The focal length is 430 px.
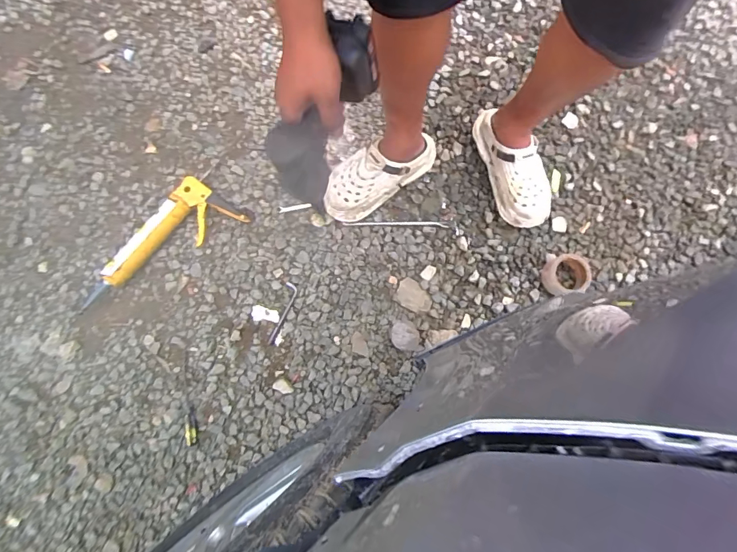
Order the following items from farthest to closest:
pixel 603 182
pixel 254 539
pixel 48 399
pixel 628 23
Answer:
pixel 603 182
pixel 48 399
pixel 628 23
pixel 254 539

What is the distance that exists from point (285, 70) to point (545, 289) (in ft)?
2.481

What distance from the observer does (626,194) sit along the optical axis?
106.7cm

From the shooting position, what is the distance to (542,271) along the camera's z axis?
1.011 m

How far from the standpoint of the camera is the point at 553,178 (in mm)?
1058

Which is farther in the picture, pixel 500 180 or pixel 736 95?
pixel 736 95

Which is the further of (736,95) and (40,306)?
(736,95)

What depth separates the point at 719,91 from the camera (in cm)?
112.4

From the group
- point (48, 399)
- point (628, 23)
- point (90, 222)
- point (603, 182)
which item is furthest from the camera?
point (603, 182)

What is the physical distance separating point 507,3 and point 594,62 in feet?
1.979

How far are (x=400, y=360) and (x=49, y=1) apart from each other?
4.148ft

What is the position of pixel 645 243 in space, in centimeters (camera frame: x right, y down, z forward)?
(66.9, -7.9, 104.5)

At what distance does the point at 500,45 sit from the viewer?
1132 mm

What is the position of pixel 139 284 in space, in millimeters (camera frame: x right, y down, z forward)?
(-503, 19, 953)

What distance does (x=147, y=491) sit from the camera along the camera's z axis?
2.836ft

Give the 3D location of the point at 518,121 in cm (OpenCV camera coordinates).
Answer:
(32.0, -33.0, 92.2)

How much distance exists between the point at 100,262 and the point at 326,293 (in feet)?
1.650

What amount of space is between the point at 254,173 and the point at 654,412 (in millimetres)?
929

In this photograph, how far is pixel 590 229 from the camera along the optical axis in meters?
1.050

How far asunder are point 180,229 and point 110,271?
0.166 meters

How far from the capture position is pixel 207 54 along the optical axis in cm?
109.0

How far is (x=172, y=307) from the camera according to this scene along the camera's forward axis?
95.1 centimetres

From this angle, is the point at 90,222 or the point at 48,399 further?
the point at 90,222
